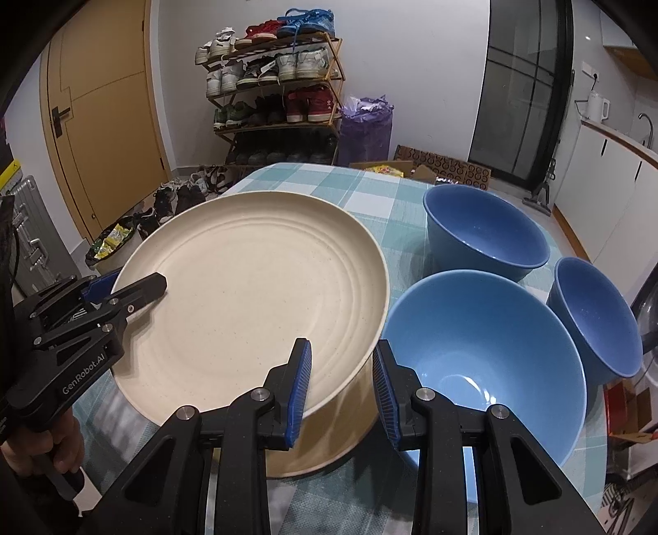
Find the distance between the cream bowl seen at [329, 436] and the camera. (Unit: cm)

15.4

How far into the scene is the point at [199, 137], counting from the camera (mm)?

1407

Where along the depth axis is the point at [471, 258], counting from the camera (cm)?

21.5

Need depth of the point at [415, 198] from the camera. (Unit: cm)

44.2

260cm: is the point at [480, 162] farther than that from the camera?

no

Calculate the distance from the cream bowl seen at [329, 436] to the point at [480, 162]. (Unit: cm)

203.8

